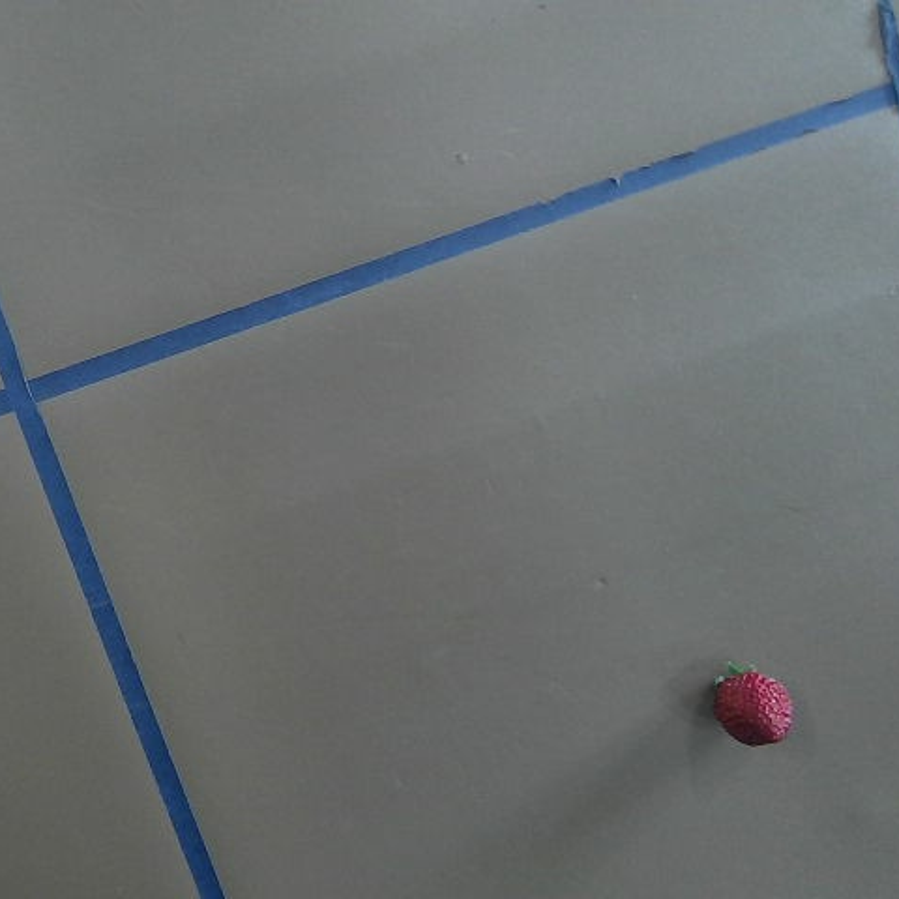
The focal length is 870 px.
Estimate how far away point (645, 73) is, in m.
0.369
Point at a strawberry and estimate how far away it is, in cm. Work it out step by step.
Location: (755, 710)
Edge pixels: (735, 737), (767, 677)
Size in the image = √((767 - 735)² + (737 - 677)²) = 68 px
True size ≈ 2.9 cm
Distance = focal length × true size / size in the image = 870 × 2.9 / 68 = 37.1 cm
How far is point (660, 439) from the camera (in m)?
0.377
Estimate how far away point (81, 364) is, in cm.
36.1
